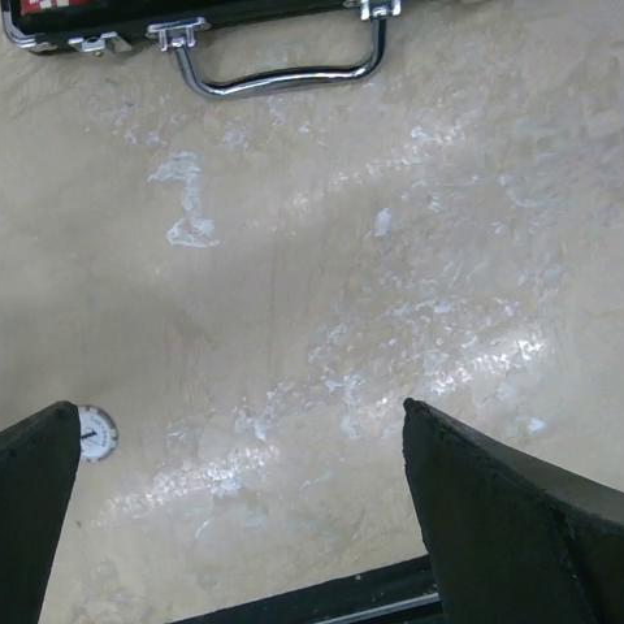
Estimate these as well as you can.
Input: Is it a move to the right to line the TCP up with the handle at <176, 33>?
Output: No
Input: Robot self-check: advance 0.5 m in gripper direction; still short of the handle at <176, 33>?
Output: No
